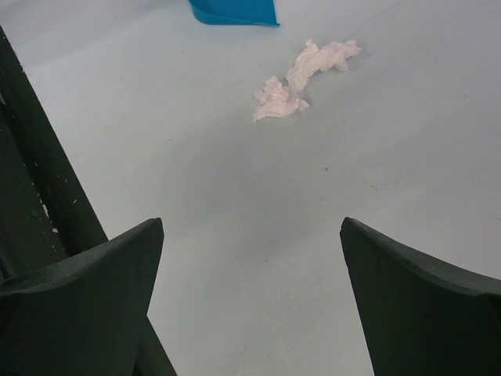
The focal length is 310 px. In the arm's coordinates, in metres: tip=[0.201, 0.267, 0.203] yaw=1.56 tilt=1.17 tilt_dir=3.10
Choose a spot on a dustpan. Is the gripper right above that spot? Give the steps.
Dustpan: pixel (213, 12)
Where the gripper would land: (238, 251)
Error right in the image ≈ -0.034 m
Error up in the image ≈ 0.300 m
Image right, in the arm's axes = (cos(yaw), sin(yaw)) = (cos(1.56), sin(1.56)) = (0.011, 1.000)
Image up, in the arm's axes = (-sin(yaw), cos(yaw)) = (-1.000, 0.011)
Move = error right × image right + error up × image up = -0.034 × (0.011, 1.000) + 0.300 × (-1.000, 0.011) = (-0.300, -0.031) m
New position = tip + move = (0.201, 0.267) + (-0.300, -0.031) = (-0.099, 0.236) m
Length of the move = √((-0.300)² + (-0.031)²) = 0.302 m
Lined up (within 0.02 m)? 0.302 ≥ 0.02, so no
